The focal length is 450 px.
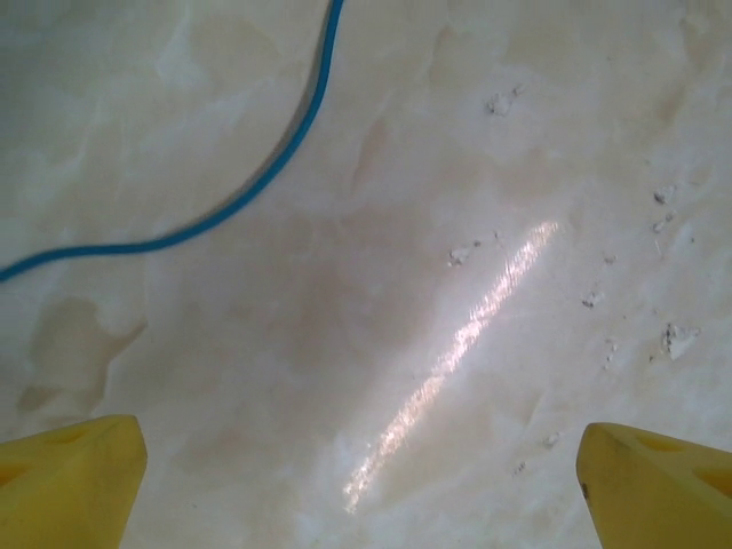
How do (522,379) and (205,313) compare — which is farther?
(522,379)

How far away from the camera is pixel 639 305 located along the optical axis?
168mm

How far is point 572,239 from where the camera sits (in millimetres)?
161

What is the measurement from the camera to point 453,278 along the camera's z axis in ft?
0.51

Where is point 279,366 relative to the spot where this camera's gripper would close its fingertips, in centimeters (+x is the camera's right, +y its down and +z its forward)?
(-2.7, -0.5, 5.4)

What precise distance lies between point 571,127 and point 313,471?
0.489 feet

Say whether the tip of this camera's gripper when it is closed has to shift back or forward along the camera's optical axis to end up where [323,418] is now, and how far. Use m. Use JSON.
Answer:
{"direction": "forward", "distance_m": 0.059}

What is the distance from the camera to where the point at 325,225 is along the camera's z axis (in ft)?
0.48

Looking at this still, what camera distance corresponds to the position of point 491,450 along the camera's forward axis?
6.50 inches

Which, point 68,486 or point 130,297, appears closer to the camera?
point 68,486

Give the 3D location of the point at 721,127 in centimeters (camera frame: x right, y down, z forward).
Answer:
(13.5, -5.6, 16.5)

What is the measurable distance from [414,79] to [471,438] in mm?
126

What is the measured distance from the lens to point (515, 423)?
165 millimetres

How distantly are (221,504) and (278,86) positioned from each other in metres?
0.14

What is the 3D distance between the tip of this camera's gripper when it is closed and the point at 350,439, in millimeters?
65

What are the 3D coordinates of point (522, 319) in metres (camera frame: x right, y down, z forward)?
(0.059, 0.015, 0.161)

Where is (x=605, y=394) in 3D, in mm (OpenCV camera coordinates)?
(94, 44, 171)

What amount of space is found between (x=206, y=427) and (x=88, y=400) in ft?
0.12

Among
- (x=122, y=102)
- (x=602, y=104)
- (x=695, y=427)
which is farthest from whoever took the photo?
(x=695, y=427)

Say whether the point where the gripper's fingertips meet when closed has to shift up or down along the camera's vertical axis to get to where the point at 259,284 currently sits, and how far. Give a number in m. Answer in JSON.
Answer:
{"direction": "up", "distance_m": 0.032}

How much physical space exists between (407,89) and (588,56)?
6.6cm

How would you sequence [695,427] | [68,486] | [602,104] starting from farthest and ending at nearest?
[695,427] > [602,104] > [68,486]

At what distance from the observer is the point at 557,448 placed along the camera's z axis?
17.0 centimetres

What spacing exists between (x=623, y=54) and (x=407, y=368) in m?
0.13

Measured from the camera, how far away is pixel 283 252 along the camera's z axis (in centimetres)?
14.4

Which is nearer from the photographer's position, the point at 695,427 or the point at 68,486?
the point at 68,486

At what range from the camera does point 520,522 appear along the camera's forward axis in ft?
0.56
